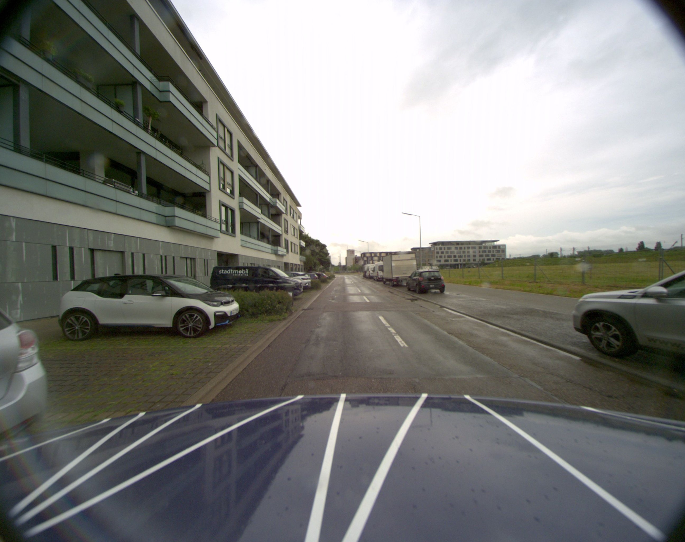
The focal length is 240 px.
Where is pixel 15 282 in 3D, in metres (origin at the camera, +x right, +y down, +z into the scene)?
(-10.02, 0.26, 7.35)

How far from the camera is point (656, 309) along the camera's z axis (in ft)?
11.3

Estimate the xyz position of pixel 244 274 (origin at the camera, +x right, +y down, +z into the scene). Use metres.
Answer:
(-5.41, 0.04, 13.04)

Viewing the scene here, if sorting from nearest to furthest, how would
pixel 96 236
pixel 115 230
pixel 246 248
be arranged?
1. pixel 96 236
2. pixel 115 230
3. pixel 246 248

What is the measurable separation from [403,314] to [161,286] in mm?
7520

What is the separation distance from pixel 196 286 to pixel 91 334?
2403mm

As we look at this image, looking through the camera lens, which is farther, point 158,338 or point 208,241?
point 208,241

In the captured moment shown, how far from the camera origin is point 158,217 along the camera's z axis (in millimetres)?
13306

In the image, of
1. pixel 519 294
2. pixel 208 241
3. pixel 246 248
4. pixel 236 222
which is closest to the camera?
pixel 519 294

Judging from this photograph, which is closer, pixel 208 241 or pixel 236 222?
pixel 208 241

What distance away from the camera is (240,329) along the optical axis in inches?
287

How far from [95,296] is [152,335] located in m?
1.71

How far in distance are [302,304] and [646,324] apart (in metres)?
11.1

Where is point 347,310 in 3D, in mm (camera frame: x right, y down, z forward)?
(151, 1501, 9848)

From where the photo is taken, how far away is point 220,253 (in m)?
21.1

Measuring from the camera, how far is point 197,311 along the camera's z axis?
19.1 feet

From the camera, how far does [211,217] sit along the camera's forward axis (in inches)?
724

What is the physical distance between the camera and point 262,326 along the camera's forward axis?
24.9 feet

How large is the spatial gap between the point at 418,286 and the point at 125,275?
1513cm

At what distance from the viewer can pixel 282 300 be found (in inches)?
341

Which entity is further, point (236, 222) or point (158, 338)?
point (236, 222)

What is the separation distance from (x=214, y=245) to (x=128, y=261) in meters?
7.64

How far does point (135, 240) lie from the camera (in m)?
11.6
